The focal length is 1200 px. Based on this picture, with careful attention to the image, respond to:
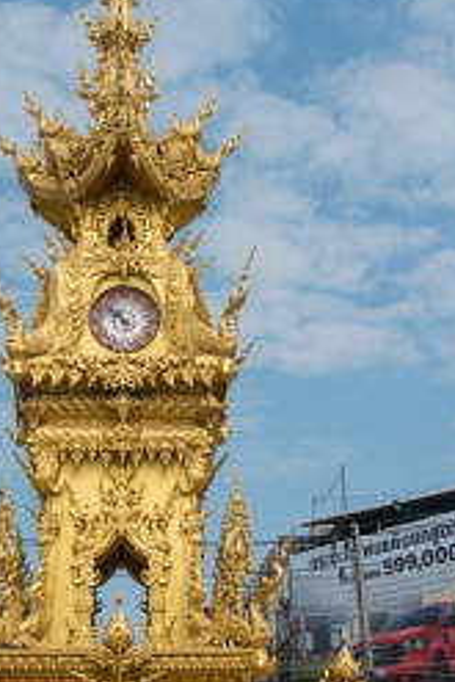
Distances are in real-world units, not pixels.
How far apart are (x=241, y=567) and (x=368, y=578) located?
34.6m

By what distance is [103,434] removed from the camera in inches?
788

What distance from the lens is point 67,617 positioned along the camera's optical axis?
61.5 feet

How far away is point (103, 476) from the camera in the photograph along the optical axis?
1990cm

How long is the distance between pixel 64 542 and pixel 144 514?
138cm

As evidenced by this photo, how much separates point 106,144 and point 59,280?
8.44ft

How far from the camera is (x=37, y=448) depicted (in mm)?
19936

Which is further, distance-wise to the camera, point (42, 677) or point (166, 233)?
point (166, 233)

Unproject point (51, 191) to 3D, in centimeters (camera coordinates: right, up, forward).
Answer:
(-327, 275, 2196)

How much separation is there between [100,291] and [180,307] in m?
1.42

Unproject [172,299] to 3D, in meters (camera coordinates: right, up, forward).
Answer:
(-0.97, 0.72, 20.85)

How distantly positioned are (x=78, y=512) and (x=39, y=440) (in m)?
1.39

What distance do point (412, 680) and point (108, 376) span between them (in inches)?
1332

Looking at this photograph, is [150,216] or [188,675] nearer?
[188,675]

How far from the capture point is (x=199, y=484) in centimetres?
1990

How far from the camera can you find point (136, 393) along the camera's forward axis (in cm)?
2021

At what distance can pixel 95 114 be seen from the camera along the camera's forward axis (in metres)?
22.0

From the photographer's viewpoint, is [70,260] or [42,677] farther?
[70,260]

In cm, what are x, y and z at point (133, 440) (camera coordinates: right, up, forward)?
(-158, -166, 1996)

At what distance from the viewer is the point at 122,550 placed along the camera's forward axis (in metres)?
19.8

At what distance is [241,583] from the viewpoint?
64.2 feet
